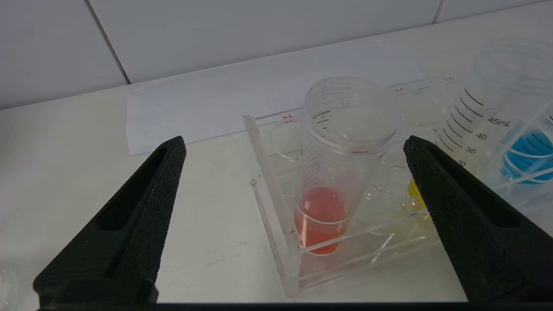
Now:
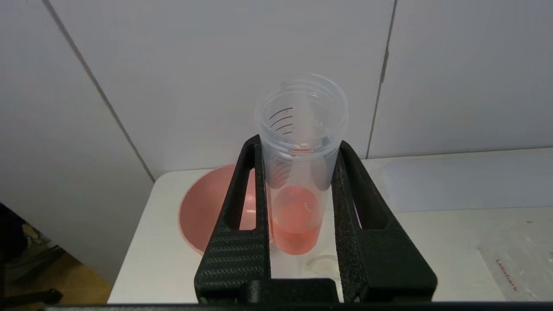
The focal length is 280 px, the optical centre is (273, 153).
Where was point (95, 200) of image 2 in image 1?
out of view
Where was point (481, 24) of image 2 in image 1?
out of view
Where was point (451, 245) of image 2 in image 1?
[214, 191]
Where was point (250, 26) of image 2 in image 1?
out of view
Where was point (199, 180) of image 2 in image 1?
out of view
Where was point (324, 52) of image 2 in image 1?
out of view
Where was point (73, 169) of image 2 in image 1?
out of view
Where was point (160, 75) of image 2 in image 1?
out of view
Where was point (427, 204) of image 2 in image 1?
[194, 133]
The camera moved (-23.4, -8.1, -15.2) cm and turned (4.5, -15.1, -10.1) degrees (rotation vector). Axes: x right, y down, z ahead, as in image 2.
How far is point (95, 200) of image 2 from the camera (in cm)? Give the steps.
Same point in image 1: out of view, so can't triangulate
Depth ≈ 60.6 cm
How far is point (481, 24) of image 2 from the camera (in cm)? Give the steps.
Same point in image 1: out of view, so can't triangulate
Depth ≈ 34.1 cm
